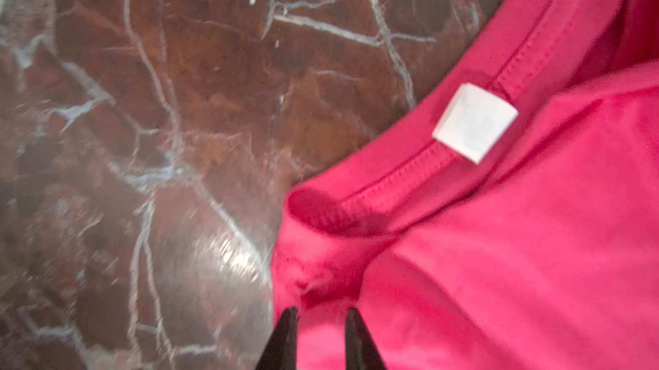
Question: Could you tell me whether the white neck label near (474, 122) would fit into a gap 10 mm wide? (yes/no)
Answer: no

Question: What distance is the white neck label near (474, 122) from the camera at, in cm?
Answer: 11.8 cm

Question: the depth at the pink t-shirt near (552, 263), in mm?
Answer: 127 mm

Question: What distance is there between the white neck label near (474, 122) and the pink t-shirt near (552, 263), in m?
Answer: 0.071 m

